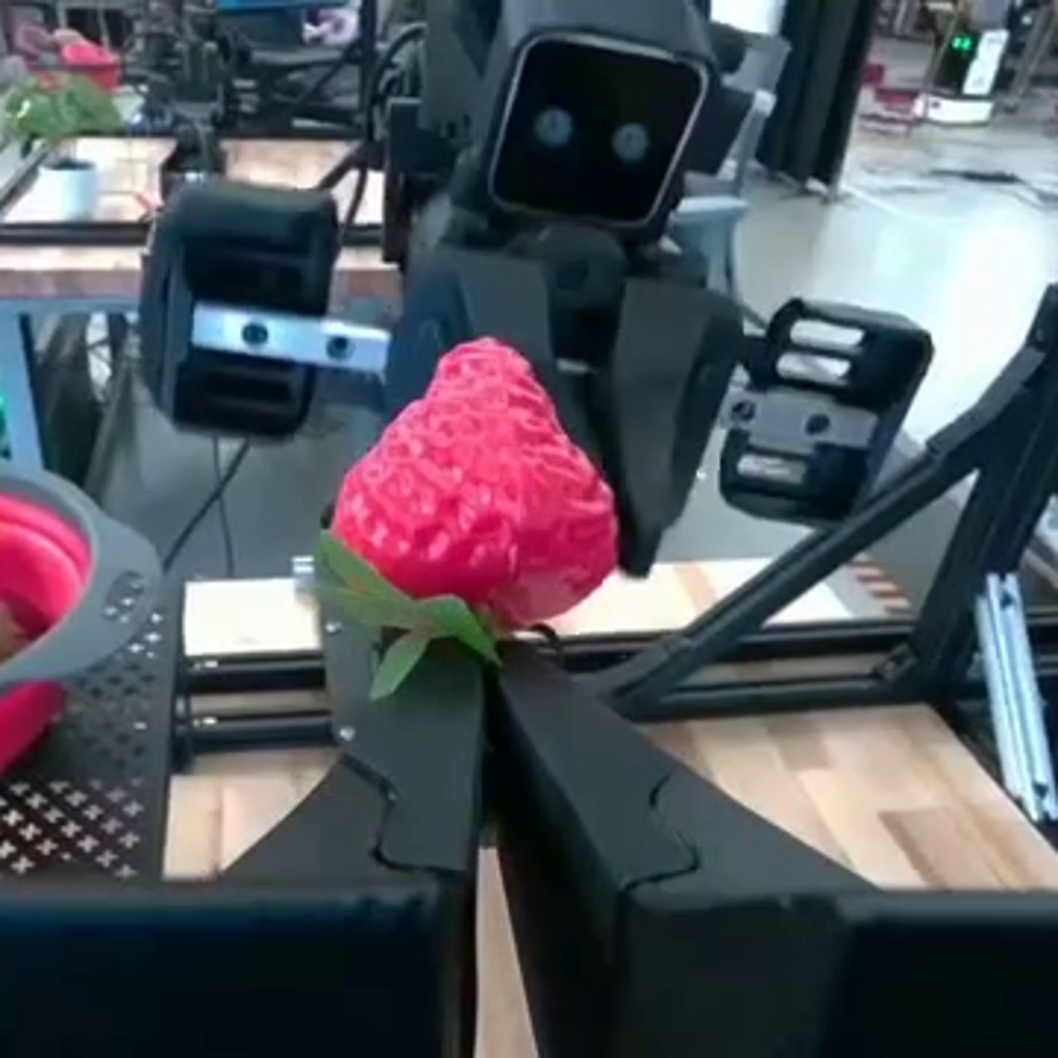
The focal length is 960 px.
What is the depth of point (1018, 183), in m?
5.762
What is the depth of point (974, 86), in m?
6.181
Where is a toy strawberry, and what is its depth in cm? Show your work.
Location: (474, 492)
Edges: (329, 599), (570, 441)
Span in pixels = sqrt((570 - 329)**2 + (599 - 441)**2) = 288 px
Real span ~ 3.3 cm
Depth = focal length * real span / span in pixels = 960 * 3.3 / 288 = 11.0 cm
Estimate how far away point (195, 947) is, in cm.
3.5
